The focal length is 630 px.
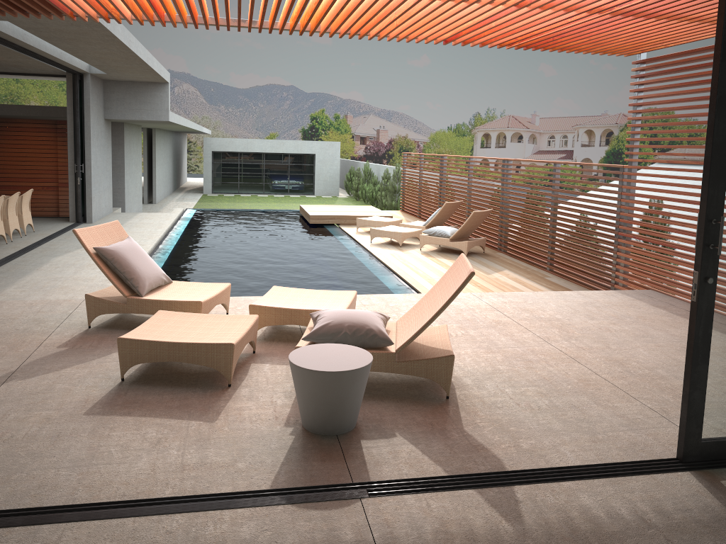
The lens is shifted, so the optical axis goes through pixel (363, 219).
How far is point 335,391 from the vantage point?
3.33 m

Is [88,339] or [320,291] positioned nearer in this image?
[88,339]

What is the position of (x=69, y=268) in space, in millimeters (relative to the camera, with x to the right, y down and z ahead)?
(-4237, 704, 9056)

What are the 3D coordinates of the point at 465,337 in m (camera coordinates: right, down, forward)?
(0.86, 1.00, 5.28)

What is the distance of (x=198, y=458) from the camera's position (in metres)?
3.13

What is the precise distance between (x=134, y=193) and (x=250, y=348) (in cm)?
1606

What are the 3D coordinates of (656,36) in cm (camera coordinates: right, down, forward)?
(303, -189, 646)

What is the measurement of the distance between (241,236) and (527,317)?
7875mm

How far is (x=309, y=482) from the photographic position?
2.94 meters

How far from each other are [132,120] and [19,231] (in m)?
4.83

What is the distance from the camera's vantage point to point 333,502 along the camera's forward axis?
274 cm

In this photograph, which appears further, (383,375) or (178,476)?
(383,375)

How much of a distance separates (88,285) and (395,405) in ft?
18.3

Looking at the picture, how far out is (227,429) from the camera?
3.45 m

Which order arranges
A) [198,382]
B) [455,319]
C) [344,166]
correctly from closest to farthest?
[198,382] → [455,319] → [344,166]

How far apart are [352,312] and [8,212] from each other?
9134 mm

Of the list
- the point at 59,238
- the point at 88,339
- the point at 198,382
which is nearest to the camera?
the point at 198,382

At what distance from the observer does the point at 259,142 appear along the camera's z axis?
3122cm

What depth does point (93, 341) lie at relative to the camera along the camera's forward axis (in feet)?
16.0

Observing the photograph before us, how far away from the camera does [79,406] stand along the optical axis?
3694 millimetres

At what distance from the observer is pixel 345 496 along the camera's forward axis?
9.14 ft

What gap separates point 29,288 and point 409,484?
651 cm

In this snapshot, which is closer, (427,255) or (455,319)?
(455,319)
